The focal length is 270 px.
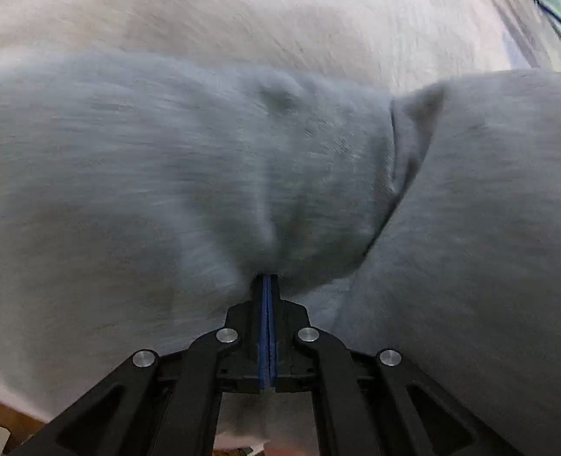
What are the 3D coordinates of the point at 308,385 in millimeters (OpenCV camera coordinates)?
(8, 45, 66)

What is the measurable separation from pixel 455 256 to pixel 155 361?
9.9cm

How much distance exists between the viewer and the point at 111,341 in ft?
0.29

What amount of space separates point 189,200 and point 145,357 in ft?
0.18

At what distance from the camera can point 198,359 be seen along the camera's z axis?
0.06 m

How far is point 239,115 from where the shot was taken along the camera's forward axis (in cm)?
9.4

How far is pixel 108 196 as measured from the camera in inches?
3.04

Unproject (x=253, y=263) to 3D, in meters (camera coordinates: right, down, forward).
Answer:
(-0.011, 0.015, 0.111)

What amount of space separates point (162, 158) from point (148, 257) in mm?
37

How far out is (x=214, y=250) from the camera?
10.1 centimetres

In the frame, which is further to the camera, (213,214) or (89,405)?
(213,214)

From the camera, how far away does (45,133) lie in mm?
63

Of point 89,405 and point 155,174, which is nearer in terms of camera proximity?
point 89,405

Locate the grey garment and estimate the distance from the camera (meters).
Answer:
(134, 196), 0.081 meters

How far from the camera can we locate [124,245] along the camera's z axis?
0.08 metres

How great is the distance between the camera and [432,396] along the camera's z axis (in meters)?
0.05

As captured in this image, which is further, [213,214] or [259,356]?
[213,214]

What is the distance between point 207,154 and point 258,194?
0.03 metres
